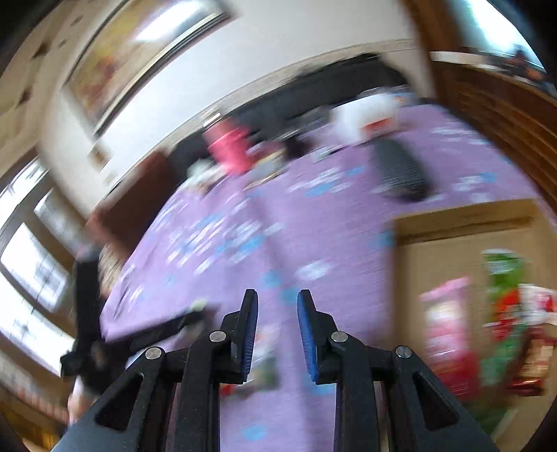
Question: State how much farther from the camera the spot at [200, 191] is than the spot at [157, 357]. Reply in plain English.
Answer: Roughly 48.1 centimetres farther from the camera.

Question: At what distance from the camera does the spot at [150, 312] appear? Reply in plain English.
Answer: Somewhere near 31.6 centimetres.

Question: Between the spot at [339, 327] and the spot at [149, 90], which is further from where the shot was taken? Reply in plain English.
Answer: It would be the spot at [149, 90].

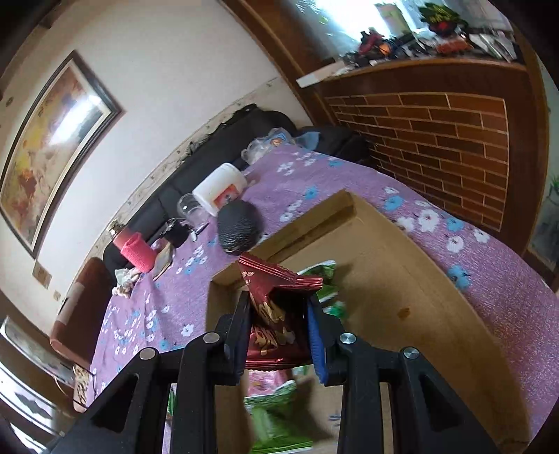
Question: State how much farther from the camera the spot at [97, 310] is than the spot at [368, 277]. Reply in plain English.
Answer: Roughly 98.9 centimetres farther from the camera.

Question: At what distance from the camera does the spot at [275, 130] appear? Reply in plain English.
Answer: Somewhere near 113.1 centimetres.

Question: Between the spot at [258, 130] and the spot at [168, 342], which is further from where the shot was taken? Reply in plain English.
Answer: It would be the spot at [258, 130].

